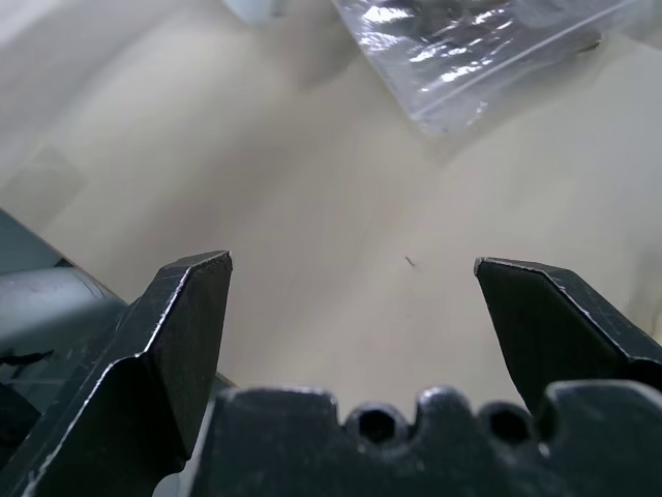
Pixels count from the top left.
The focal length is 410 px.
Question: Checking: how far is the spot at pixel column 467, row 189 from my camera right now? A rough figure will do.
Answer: roughly 26 centimetres

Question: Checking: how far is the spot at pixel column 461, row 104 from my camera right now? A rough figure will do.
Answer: roughly 28 centimetres

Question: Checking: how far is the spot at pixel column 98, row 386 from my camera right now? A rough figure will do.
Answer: roughly 5 centimetres

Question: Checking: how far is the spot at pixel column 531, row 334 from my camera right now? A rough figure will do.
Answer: roughly 8 centimetres

